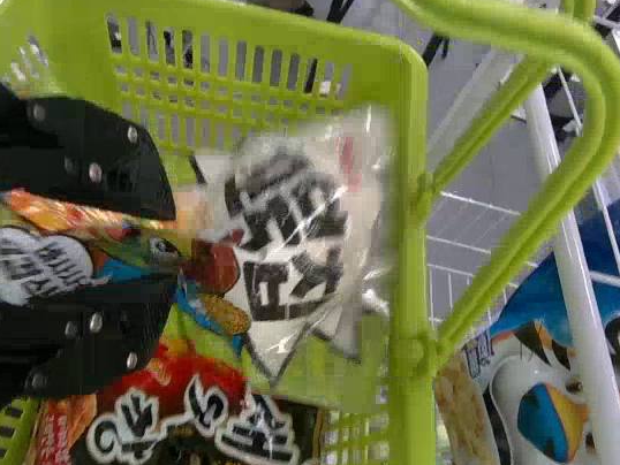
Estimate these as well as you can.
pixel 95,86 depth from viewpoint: 318 mm
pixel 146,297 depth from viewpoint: 156 mm
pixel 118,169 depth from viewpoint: 144 mm
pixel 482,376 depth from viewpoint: 380 mm
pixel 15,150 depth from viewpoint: 108 mm
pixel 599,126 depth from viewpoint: 107 mm
